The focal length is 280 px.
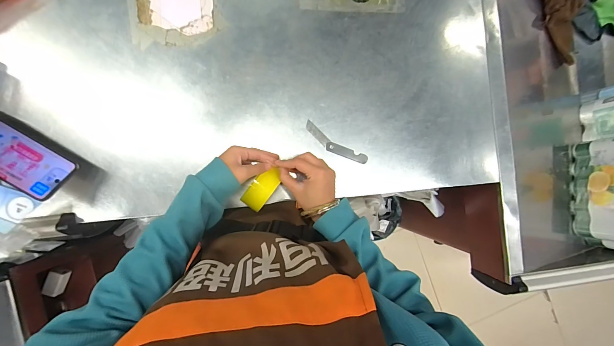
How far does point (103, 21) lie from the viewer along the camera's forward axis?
511 mm

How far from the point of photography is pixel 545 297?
1.48 metres

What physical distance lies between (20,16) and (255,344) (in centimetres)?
70.3

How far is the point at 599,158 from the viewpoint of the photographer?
2.155 feet

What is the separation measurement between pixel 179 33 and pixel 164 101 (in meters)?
0.13

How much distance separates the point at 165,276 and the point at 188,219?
3.02 inches

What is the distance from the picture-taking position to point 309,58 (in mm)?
554

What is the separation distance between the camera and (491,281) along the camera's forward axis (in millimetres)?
648

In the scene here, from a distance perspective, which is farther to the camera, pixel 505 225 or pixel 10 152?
pixel 505 225

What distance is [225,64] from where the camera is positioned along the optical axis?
536 mm

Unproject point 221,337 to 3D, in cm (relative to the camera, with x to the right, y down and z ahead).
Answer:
(-6.5, 12.6, 21.3)

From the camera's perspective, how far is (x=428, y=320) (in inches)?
13.52

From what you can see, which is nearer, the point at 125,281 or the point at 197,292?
the point at 197,292

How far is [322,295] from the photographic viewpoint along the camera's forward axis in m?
0.25

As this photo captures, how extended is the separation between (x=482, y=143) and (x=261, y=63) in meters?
0.50

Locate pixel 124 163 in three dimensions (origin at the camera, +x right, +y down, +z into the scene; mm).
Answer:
(-334, -18, 508)

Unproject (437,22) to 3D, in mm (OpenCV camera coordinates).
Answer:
(282, -326, 602)

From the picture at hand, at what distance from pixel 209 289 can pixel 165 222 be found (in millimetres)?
137

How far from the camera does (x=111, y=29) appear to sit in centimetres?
51.2

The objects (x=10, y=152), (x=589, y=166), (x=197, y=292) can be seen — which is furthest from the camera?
(x=589, y=166)

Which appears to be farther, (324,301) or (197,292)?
(197,292)

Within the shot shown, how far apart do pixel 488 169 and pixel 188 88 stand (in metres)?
0.64

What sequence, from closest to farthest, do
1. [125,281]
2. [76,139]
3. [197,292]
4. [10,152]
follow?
[197,292] → [125,281] → [10,152] → [76,139]
